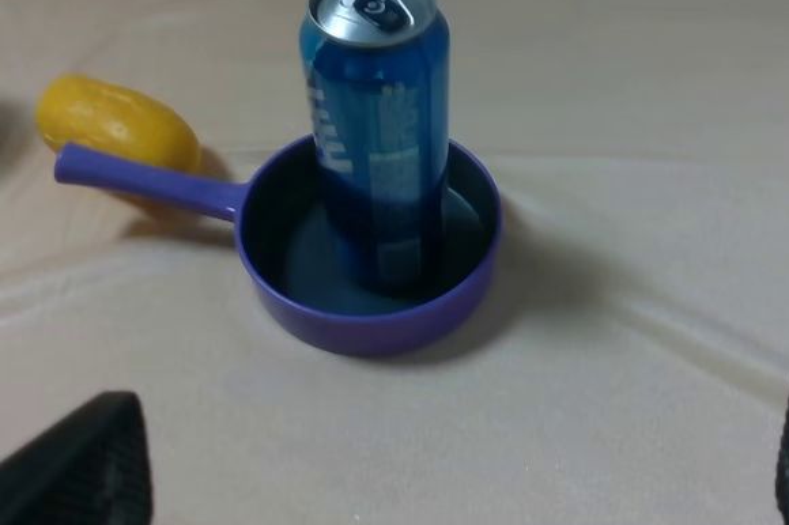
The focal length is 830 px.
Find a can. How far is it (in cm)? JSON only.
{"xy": [373, 34], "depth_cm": 34.1}
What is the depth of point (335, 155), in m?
0.387
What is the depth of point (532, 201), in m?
0.511
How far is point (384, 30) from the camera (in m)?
0.343
